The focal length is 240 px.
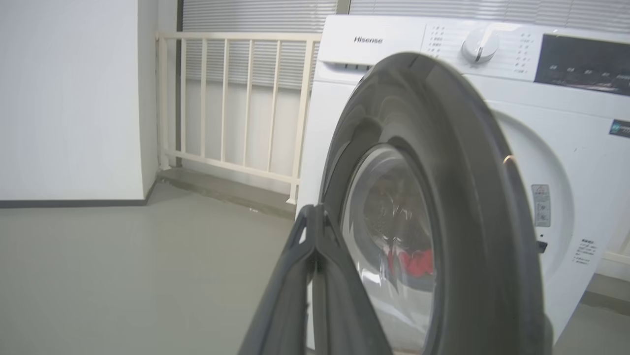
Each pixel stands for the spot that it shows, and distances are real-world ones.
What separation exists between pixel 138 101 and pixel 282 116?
833 millimetres

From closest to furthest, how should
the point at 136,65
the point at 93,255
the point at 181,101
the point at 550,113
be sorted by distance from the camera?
1. the point at 550,113
2. the point at 93,255
3. the point at 136,65
4. the point at 181,101

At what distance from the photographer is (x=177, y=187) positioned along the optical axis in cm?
187.0

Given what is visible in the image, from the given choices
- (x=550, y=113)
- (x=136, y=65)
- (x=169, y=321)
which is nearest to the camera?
(x=550, y=113)

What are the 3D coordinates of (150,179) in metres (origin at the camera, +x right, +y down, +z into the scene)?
(-1.169, -0.086, 1.661)

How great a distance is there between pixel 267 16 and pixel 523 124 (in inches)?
60.65

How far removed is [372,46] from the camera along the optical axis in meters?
0.460

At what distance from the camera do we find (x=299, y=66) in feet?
4.667

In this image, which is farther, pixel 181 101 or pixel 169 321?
pixel 181 101

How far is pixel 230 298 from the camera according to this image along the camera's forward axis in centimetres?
85.7

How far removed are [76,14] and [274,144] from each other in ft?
4.024

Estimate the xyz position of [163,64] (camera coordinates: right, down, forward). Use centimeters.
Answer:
(-107.6, -89.9, 162.9)

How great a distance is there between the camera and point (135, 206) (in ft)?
4.808

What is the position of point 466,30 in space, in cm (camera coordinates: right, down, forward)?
(26.7, -28.6, 40.8)

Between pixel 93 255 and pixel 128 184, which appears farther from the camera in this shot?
pixel 128 184

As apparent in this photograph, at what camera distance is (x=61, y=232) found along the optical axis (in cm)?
109.5

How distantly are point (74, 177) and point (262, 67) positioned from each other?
1294 millimetres

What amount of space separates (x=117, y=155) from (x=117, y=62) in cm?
51.4

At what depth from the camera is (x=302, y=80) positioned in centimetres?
144.0

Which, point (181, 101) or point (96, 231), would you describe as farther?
point (181, 101)

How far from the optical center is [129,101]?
131.7 cm

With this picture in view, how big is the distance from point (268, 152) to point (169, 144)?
0.870 metres

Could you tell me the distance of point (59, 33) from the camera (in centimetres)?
111.2
